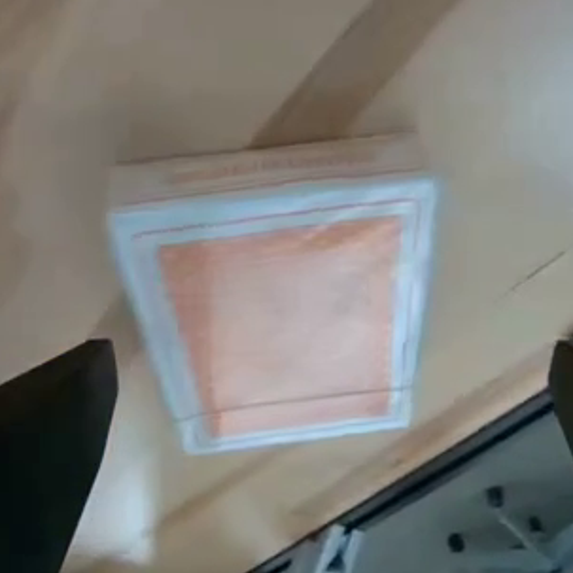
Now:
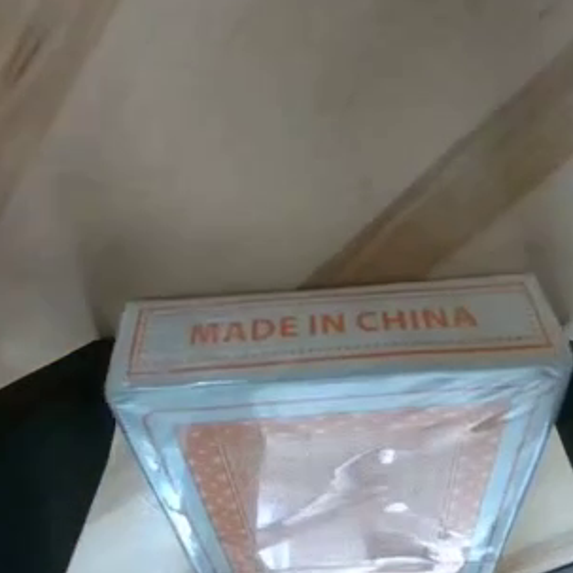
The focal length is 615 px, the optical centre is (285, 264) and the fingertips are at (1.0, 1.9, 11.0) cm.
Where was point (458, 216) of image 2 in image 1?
[358, 80]
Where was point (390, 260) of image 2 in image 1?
[309, 123]
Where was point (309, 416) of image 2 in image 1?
[254, 235]
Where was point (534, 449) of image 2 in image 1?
[424, 256]
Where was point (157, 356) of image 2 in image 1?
[142, 191]
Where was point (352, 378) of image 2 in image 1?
[284, 198]
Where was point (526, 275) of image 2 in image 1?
[406, 131]
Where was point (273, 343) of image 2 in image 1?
[227, 179]
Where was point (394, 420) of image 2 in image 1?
[318, 236]
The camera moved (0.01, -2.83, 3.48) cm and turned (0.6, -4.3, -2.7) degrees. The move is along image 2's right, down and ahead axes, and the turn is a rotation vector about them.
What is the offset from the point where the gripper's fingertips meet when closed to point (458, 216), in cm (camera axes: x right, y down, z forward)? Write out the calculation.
Match in image 1: (358, 80)
Lens distortion: small
Corrected for the turn = (358, 80) rotated by (-0.6, 4.3, 2.7) degrees = (414, 90)
Disparity in y = 90 - 216 = -126 px
Pixels from centre = 90 - 264 = -174 px
Depth = (focal length × move down - pixels from centre × move ahead) / disparity = (615 × (-2.83) - (-174) × 3.48) / (-126) = (-1740.45 - (-605.52)) / (-126) = -1134.93 / (-126) = 9.0 cm
Right of the camera = (x - centre x) × depth / focal length = (458 - 285) × 9.0 / 615 = 2.5 cm
Down from the camera = (y - centre y) × depth / focal length = (216 - 264) × 9.0 / 615 = -0.7 cm
Offset = (right, down, depth) - fingertips = (2.5, -0.7, 9.0) - (1.0, 1.9, 11.0) = (1.5, -2.6, -2.0) cm
If I closed now, would that point be between the fingertips? no
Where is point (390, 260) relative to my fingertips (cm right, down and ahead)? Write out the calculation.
Match in image 1: (309, 123)
Lens distortion: small
Corrected for the turn = (309, 123) rotated by (-0.6, 4.3, 2.7) degrees = (362, 131)
Disparity in y = 131 - 260 = -129 px
Pixels from centre = 131 - 264 = -133 px
Depth = (focal length × move down - pixels from centre × move ahead) / disparity = (615 × (-2.83) - (-133) × 3.48) / (-129) = (-1740.45 - (-462.84)) / (-129) = -1277.61 / (-129) = 9.9 cm
Right of the camera = (x - centre x) × depth / focal length = (390 - 285) × 9.9 / 615 = 1.7 cm
Down from the camera = (y - centre y) × depth / focal length = (260 - 264) × 9.9 / 615 = -0.1 cm
Offset = (right, down, depth) - fingertips = (1.7, -0.1, 9.9) - (1.0, 1.9, 11.0) = (0.7, -2.0, -1.1) cm
If I closed now, would that point be between the fingertips? no
